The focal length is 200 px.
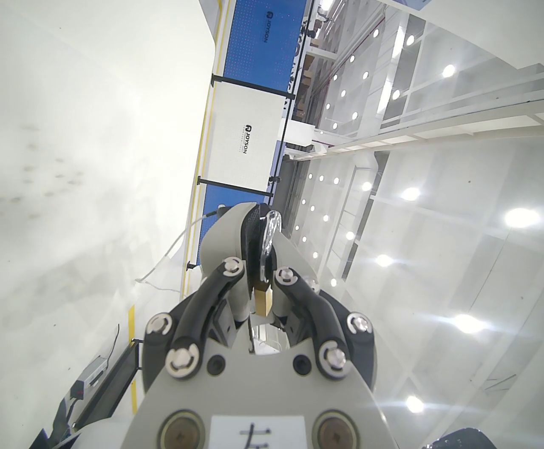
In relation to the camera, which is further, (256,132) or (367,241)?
(367,241)

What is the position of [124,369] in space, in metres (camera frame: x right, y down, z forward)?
(-1.234, 1.279, 1.695)

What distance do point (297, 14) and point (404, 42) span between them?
3246 mm

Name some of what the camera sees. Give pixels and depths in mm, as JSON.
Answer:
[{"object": "silver shackle", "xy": [270, 232], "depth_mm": 114}]

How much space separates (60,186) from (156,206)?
0.225 m

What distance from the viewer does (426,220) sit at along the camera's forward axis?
12.527ft

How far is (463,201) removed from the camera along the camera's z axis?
3.335 m

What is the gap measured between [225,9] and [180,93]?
3.172m

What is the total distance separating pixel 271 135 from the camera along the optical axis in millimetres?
2898

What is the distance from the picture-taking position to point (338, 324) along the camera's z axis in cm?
7.1

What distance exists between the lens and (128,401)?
6.607 ft

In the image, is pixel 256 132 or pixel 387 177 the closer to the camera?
pixel 256 132

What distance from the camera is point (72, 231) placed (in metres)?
0.201

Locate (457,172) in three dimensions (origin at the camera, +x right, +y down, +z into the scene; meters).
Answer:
(3.459, -0.921, 3.436)

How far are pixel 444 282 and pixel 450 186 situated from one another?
173.4 cm

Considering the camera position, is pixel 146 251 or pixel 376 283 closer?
pixel 146 251

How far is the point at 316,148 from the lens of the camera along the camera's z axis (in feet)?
18.853

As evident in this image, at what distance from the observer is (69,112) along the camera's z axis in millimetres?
163
